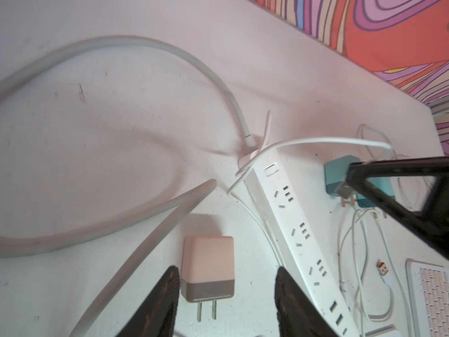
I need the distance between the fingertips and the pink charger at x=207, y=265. Around 0.063 m to the pink charger at x=207, y=265.
